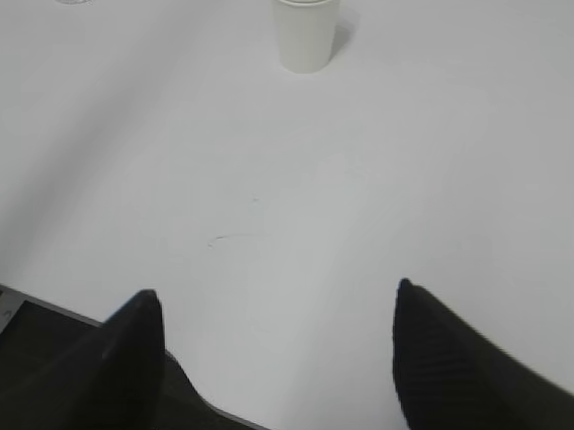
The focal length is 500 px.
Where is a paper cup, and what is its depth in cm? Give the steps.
Position in the image: (306, 14)
Endpoints: (276, 31), (334, 31)
Apparent span = 334 - 276 = 58 px
Physical span ≈ 5.8 cm
Distance from the camera = focal length × physical span / apparent span = 500 × 5.8 / 58 = 50.0 cm
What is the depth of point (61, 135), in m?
0.472
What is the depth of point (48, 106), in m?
0.494
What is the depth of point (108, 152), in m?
0.458
